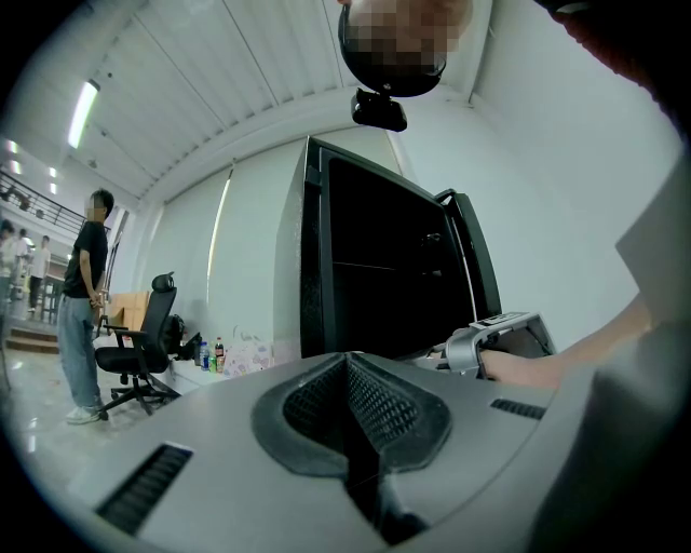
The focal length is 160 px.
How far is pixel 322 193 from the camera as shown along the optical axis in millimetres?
186

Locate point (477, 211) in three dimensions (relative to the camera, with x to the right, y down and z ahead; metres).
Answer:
(0.757, -0.351, 0.722)

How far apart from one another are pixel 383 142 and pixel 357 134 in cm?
28.5

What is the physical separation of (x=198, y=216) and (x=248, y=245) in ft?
3.79

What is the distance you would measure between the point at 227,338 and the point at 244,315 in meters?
0.28

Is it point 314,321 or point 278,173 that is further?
point 278,173

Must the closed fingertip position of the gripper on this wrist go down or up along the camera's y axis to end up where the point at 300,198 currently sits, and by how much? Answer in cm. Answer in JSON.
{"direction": "up", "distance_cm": 14.4}

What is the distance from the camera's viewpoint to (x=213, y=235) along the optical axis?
142.2 cm

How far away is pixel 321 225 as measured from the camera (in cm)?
16.3

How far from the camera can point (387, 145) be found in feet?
3.94

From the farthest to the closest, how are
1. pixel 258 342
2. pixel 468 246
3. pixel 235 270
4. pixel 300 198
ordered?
pixel 235 270 > pixel 258 342 > pixel 468 246 > pixel 300 198

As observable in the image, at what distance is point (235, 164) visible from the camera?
162.6 cm

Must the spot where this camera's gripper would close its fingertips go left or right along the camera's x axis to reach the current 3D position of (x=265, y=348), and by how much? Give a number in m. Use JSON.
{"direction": "left", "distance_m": 0.527}

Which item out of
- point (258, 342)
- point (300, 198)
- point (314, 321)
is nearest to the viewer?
point (314, 321)

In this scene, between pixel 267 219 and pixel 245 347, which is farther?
pixel 267 219

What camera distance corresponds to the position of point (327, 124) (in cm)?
138.4

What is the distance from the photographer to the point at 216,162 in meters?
1.62

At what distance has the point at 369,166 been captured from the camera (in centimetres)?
26.0

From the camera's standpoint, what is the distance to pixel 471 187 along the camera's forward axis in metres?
0.76

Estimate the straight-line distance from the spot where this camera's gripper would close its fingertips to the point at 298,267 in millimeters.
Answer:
88

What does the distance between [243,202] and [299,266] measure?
1.74 metres

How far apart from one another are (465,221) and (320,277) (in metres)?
0.37

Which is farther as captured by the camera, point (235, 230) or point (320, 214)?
point (235, 230)

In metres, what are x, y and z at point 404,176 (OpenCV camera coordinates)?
(0.474, -0.746, 1.094)

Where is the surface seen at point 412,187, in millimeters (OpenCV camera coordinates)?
(153, -187, 311)

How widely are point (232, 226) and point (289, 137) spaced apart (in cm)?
120.7

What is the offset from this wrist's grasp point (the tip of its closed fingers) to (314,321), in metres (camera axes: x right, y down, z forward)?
(-0.033, -0.010, 0.032)
